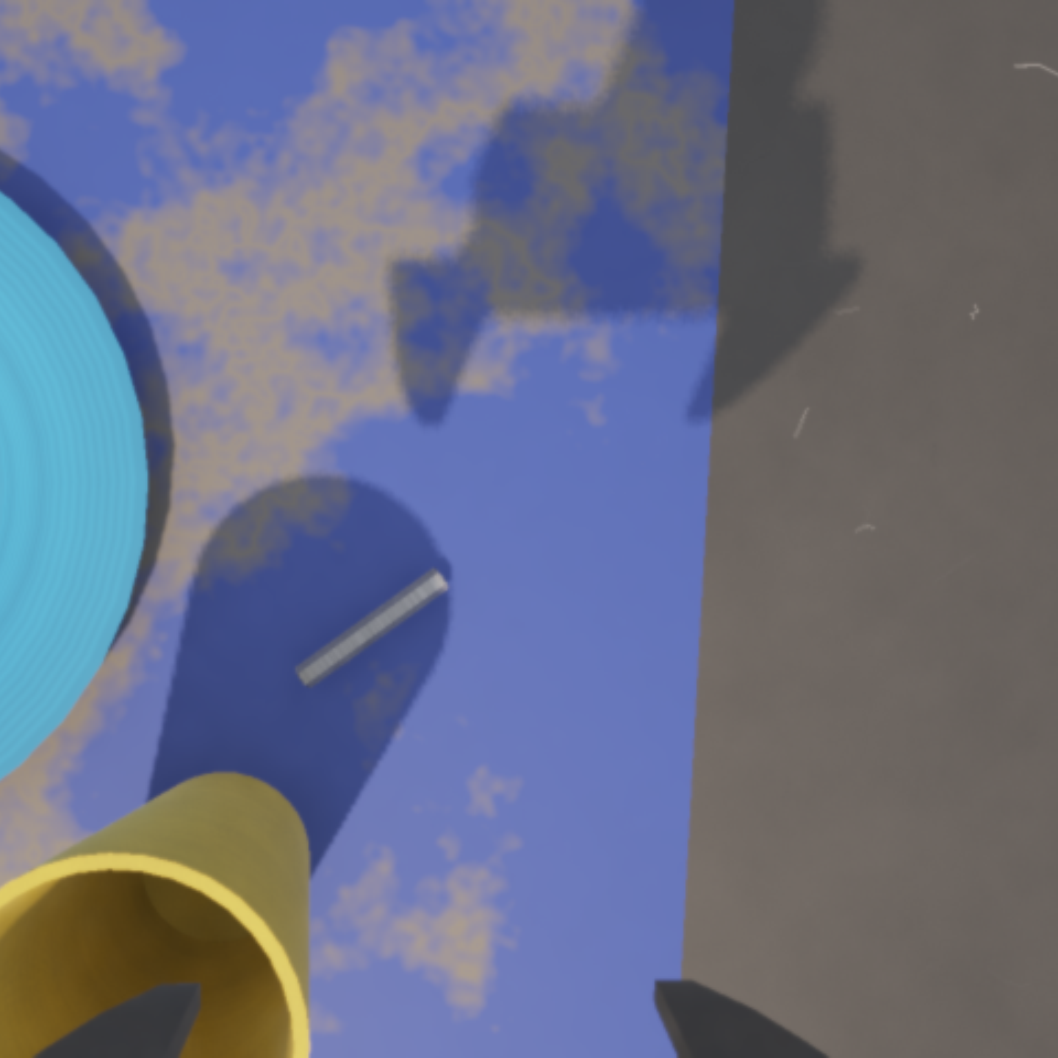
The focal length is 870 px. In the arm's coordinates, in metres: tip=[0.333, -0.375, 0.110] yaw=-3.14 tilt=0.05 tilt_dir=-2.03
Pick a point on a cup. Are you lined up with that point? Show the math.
Cup: pixel (139, 933)
Spot straight below the gripper: (418, 766)
Offset right in the image ~ -0.081 m
Offset up in the image ~ -0.044 m
Image right, in the arm's axes = (cos(yaw), sin(yaw)) = (cos(-3.14), sin(-3.14)) = (-1.000, -0.002)
Image up, in the arm's axes = (-sin(yaw), cos(yaw)) = (0.002, -1.000)
Move = offset right * image right + offset up * image up = -0.081 * (-1.000, -0.002) + (-0.044) * (0.002, -1.000) = (0.081, 0.044) m
New position = tip + move = (0.333, -0.375) + (0.081, 0.044) = (0.414, -0.331) m
Distance to move = sqrt(0.081**2 + 0.044**2) = 0.092 m
Lined up (within 0.02 m)? 0.092 >= 0.02, so no
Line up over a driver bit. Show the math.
Driver bit: pixel (371, 629)
Spot straight below the gripper: (418, 766)
Offset right in the image ~ -0.015 m
Offset up in the image ~ 0.044 m
Image right, in the arm's axes = (cos(yaw), sin(yaw)) = (cos(-3.14), sin(-3.14)) = (-1.000, -0.002)
Image up, in the arm's axes = (-sin(yaw), cos(yaw)) = (0.002, -1.000)
Move = offset right * image right + offset up * image up = -0.015 * (-1.000, -0.002) + 0.044 * (0.002, -1.000) = (0.015, -0.044) m
New position = tip + move = (0.333, -0.375) + (0.015, -0.044) = (0.348, -0.419) m
Distance to move = sqrt(0.015**2 + (-0.044)**2) = 0.046 m
Already lined up (within 0.02 m)? 0.046 >= 0.02, so no
